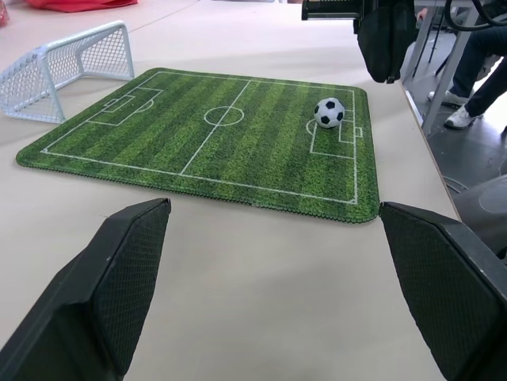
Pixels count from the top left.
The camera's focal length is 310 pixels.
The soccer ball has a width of 2.4 centimetres.
